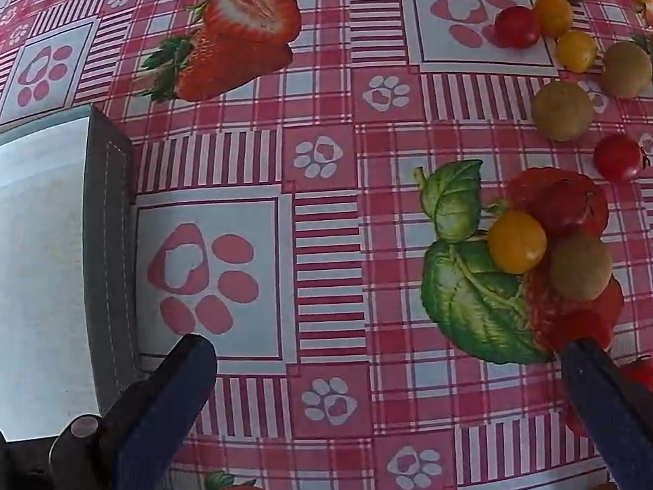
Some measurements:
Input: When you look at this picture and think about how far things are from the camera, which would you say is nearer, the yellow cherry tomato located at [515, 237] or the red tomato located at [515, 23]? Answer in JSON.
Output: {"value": "yellow cherry tomato"}
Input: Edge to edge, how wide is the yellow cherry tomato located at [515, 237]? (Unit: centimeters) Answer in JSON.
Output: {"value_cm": 2.1}
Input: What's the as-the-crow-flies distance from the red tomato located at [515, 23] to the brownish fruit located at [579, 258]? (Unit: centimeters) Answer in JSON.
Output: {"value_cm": 10.7}
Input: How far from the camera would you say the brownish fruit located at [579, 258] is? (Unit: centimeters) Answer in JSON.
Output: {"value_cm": 13.8}
